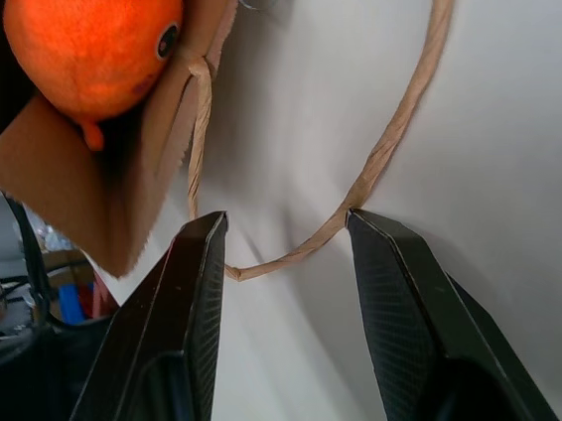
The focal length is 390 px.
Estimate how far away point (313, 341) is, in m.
0.123
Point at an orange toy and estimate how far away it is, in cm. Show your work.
Position in the image: (90, 46)
Edges: (11, 47), (170, 47)
Size in the image = 170 − 11 = 159 px
Actual size ≈ 4.7 cm
Depth = focal length × actual size / size in the image = 390 × 4.7 / 159 = 11.5 cm
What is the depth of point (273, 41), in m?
0.126
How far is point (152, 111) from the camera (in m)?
0.131
